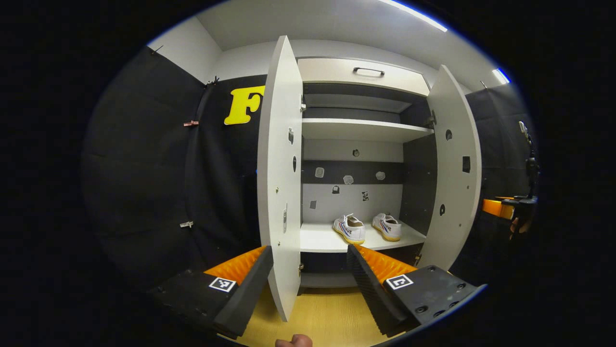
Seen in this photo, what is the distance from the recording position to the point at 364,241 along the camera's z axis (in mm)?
472

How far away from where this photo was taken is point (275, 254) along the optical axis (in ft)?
0.640

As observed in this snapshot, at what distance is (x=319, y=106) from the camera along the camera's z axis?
680 millimetres

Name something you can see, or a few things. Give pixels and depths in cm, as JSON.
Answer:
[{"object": "dark handle", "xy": [369, 70], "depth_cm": 39.4}]

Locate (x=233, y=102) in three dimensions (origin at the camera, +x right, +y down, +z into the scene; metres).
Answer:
(-0.506, -0.564, 0.851)

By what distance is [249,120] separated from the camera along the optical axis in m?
0.870

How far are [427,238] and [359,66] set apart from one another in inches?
28.95

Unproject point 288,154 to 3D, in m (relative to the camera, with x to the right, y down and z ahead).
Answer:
(-0.037, -0.043, 0.282)

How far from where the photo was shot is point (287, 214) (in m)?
0.280

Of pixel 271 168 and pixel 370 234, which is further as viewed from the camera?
pixel 370 234

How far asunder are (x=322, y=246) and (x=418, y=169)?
1.667 ft

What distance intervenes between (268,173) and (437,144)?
0.539 m

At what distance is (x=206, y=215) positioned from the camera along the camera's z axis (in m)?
0.795

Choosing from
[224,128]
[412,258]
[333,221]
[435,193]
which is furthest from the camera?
[224,128]

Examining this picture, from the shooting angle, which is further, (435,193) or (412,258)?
(412,258)

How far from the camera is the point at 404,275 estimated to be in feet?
0.204

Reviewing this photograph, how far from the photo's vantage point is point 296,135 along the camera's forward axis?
355mm

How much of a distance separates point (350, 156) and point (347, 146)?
2.29 inches
